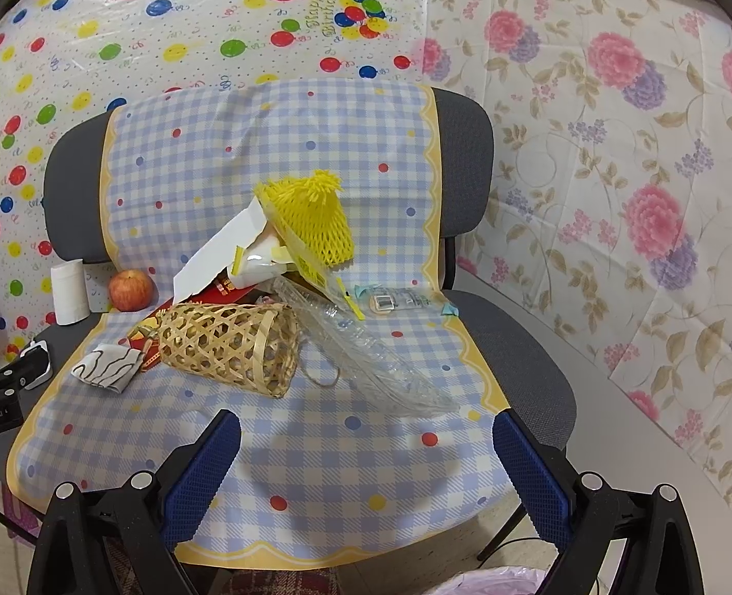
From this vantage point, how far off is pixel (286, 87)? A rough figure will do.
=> 0.42 m.
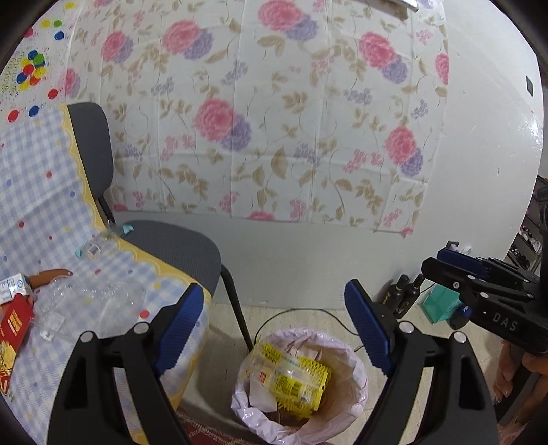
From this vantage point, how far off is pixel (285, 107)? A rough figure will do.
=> 0.44 m.
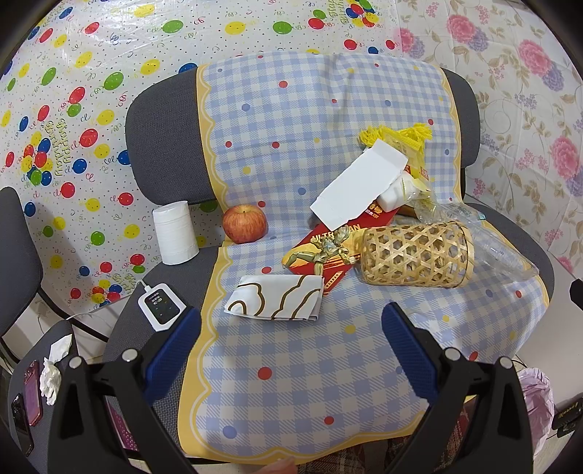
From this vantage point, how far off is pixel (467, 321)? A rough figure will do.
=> 0.21 m.
